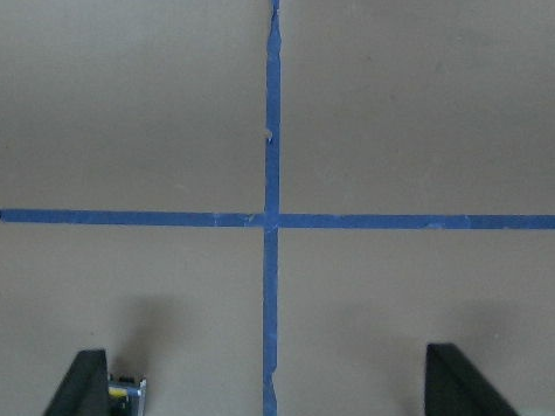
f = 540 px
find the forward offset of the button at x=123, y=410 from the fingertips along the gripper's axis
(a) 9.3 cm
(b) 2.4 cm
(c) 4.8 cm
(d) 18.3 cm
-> (d)
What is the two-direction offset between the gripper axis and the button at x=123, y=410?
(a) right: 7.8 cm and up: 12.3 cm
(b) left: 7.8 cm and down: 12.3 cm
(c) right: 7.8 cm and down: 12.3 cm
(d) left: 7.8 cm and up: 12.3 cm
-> (b)
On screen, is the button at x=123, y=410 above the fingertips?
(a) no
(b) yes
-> (a)
